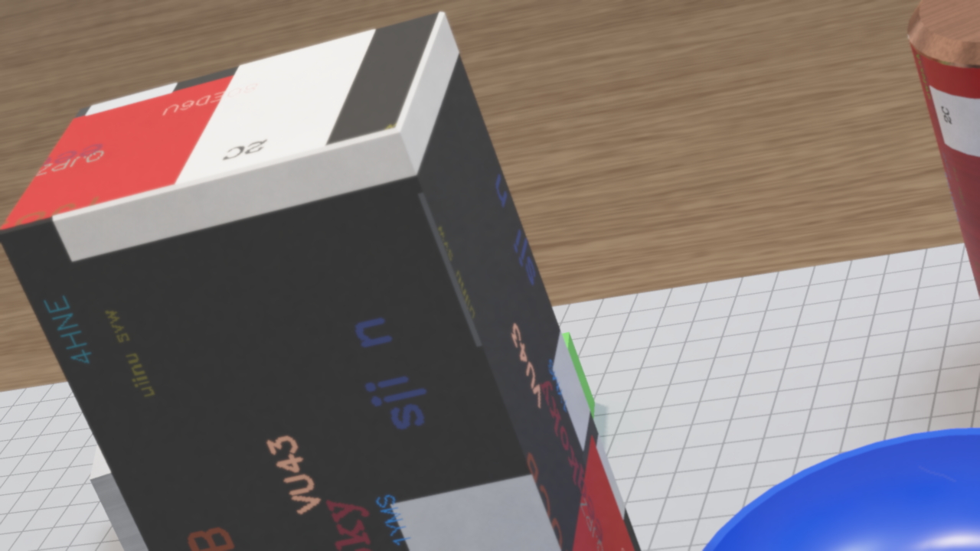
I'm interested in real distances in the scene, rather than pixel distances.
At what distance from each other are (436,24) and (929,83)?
0.132 m

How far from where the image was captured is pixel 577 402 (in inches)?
22.70

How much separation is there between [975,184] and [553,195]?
2.320 m

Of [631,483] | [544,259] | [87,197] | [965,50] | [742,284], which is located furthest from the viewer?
[544,259]

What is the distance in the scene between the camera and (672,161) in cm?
287.0

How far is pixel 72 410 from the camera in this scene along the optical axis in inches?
31.89

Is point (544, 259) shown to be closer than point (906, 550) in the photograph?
No

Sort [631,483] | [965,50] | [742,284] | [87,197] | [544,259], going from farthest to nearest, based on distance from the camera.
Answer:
[544,259], [742,284], [631,483], [965,50], [87,197]

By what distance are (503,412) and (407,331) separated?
0.029 m

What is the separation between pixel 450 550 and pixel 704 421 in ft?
0.493

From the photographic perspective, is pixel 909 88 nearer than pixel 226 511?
No

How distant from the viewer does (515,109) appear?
3188 mm

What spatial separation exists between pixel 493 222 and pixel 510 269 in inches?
0.50

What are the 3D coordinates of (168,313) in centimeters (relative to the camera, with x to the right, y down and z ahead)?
(-7.1, 0.8, 51.2)

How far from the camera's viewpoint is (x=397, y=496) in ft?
1.733

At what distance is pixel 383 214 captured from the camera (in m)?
0.493

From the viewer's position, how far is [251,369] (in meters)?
0.516

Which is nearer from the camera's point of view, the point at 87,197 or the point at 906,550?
the point at 87,197

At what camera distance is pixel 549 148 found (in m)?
3.034

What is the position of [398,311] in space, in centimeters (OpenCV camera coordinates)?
(-2.0, 0.8, 50.4)

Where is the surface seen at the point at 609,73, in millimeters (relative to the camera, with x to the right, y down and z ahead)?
(165, -280, 3193)

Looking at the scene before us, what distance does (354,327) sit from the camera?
1.665 ft

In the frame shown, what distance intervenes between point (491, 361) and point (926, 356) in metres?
0.191
